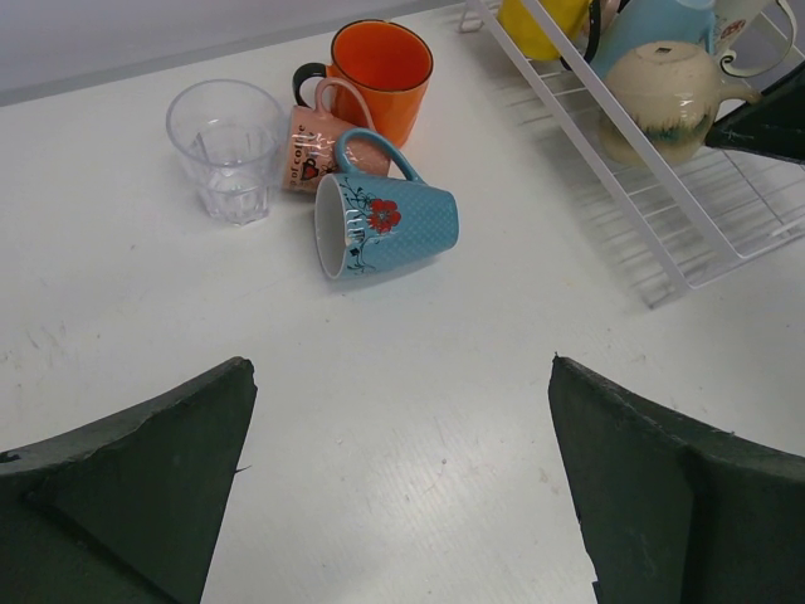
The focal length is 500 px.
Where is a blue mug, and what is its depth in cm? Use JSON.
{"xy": [379, 223], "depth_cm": 36.2}
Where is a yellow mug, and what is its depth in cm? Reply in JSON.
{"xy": [530, 40], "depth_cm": 50.0}
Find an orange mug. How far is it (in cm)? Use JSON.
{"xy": [381, 57], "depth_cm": 45.8}
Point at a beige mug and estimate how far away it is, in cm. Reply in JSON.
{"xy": [317, 128], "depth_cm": 39.6}
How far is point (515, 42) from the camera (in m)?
0.51
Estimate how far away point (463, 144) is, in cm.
51.2
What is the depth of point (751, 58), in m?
0.55
